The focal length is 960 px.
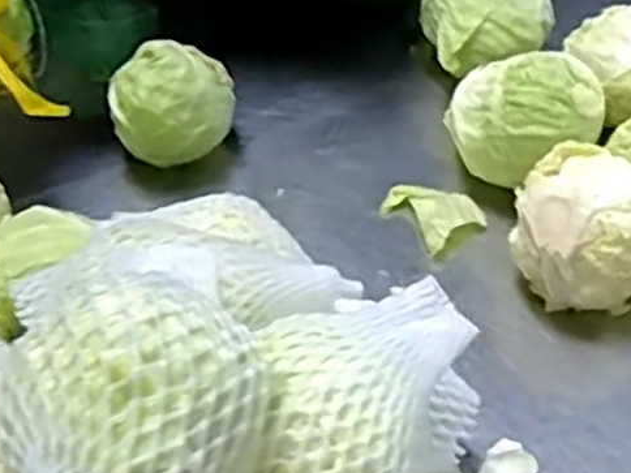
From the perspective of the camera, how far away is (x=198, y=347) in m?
0.442

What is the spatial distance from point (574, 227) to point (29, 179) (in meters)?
0.484

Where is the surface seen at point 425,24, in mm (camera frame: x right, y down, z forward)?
(105, -204, 932)

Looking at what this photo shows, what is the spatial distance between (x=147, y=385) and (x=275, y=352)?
108 mm

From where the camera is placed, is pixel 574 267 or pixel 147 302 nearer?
pixel 147 302

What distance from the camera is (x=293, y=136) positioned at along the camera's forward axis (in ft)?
2.984

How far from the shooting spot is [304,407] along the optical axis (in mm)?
487

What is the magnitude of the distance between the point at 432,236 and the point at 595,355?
0.525 feet

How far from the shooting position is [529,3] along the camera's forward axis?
89.9 cm

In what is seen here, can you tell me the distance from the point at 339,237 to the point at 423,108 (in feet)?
0.651

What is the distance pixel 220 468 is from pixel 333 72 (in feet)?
2.101

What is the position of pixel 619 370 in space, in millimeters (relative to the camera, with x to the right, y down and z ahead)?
(232, 103, 743)

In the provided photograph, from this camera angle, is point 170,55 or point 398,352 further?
point 170,55

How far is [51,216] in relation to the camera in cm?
70.7

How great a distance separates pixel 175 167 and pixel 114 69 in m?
0.103

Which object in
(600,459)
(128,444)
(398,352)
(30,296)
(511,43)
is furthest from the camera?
(511,43)

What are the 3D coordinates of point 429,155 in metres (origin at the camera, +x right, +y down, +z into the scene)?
(0.109, -0.077, 0.925)

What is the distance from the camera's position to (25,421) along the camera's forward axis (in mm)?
432

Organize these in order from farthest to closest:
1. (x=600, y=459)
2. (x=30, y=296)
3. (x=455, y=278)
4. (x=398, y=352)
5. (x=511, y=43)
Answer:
1. (x=511, y=43)
2. (x=455, y=278)
3. (x=600, y=459)
4. (x=30, y=296)
5. (x=398, y=352)

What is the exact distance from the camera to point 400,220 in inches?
33.13

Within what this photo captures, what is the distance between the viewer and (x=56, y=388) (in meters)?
0.431

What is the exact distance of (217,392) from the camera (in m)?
0.436

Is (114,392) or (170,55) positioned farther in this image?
(170,55)
